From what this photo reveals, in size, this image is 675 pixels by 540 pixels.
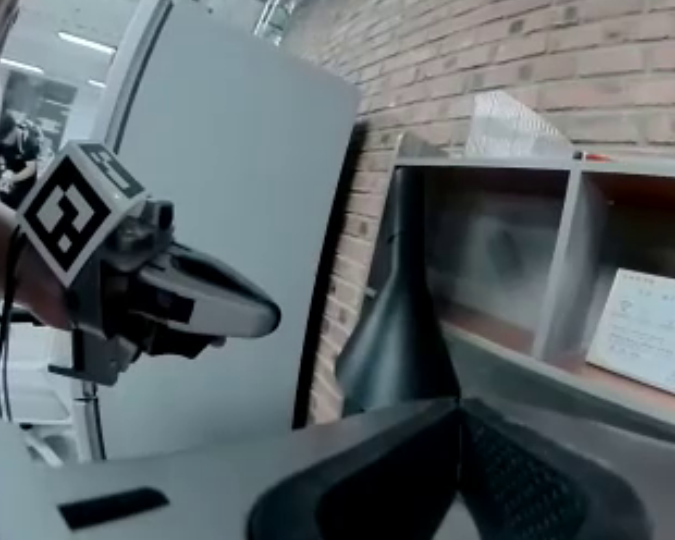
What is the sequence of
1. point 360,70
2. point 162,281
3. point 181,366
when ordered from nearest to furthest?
point 162,281 < point 181,366 < point 360,70

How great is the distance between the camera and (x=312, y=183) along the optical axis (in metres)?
0.816

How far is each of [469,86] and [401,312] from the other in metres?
0.520

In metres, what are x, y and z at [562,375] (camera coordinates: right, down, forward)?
(0.209, 0.110, 0.260)

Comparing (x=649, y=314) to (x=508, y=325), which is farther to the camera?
(x=508, y=325)

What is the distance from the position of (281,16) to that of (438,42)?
40.1cm

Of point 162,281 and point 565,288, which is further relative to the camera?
point 565,288

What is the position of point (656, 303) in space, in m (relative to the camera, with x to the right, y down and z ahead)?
(0.318, 0.044, 0.231)

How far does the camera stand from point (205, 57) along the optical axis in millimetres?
630

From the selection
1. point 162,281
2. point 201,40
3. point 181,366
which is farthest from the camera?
point 181,366

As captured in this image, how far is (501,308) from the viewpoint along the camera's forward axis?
46.2cm

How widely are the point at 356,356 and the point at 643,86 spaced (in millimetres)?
527

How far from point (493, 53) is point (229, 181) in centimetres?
61.6

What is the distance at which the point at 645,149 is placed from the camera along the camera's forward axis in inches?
11.09

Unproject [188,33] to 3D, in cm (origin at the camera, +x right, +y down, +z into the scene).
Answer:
(-33.8, -45.7, 59.8)

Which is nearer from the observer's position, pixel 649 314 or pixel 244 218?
pixel 649 314

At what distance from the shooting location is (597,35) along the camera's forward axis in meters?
0.333

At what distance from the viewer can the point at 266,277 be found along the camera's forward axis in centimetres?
82.1

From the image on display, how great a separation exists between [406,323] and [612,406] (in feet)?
0.949

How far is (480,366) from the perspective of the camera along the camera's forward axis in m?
0.494

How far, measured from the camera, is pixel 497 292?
47.2cm

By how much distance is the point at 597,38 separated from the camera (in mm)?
334

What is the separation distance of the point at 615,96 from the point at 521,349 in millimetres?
395
